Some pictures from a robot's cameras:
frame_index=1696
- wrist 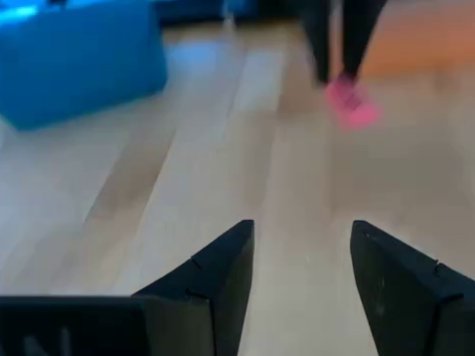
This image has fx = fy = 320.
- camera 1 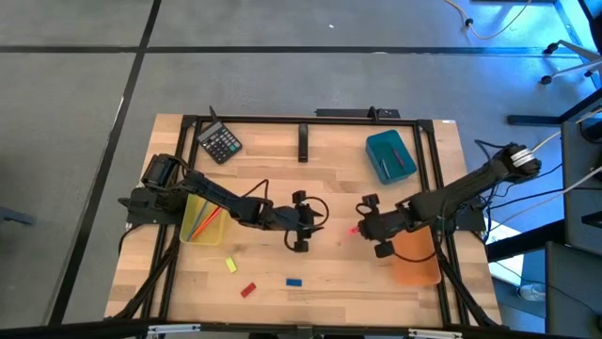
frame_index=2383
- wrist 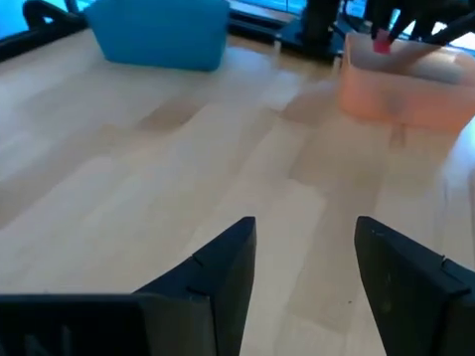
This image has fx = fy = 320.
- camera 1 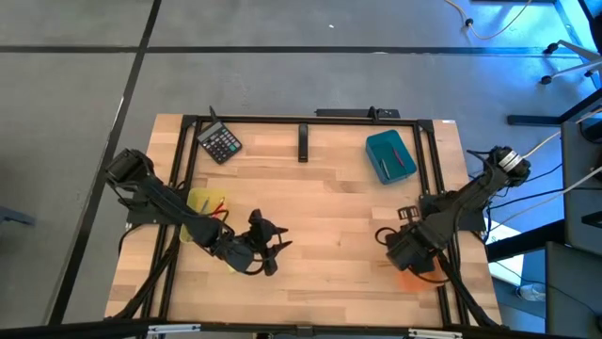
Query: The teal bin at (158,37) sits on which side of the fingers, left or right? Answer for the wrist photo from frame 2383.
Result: Left.
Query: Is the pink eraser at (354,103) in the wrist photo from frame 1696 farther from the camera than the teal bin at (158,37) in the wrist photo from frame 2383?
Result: Nope.
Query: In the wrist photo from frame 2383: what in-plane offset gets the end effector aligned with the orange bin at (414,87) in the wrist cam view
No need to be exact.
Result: Right: 0.16 metres, up: 0.03 metres.
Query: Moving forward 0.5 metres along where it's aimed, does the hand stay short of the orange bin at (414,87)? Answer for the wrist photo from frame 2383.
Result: Nope.
